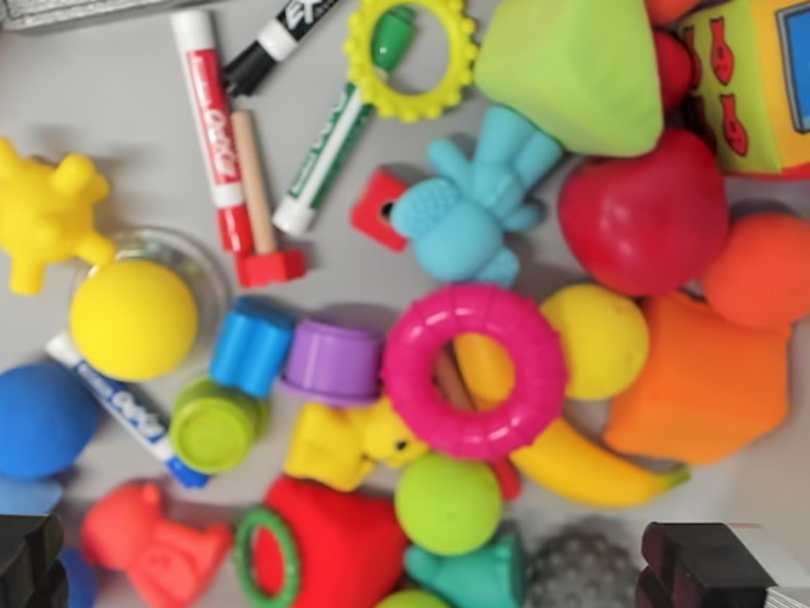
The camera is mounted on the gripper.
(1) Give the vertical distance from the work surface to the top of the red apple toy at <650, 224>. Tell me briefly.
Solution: It reaches 64 millimeters.
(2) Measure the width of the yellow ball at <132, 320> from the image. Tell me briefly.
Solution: About 60 millimeters.
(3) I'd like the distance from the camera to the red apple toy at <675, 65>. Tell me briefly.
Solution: Around 343 millimeters.
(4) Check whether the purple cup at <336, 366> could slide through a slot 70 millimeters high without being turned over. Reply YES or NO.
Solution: YES
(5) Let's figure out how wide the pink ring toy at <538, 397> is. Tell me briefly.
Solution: It's about 88 millimeters across.
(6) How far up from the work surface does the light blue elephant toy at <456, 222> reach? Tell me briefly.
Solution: It stands 41 millimeters high.
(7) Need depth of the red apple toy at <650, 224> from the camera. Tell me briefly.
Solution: 340 millimeters.
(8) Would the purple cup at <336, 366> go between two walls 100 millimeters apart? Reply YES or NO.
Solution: YES
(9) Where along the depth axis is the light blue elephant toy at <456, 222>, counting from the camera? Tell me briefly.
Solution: It's 362 millimeters away.
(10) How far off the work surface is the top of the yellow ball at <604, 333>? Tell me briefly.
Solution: Its top is 56 millimeters up.
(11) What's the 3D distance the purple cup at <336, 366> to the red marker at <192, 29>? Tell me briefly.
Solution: Straight line: 181 millimeters.
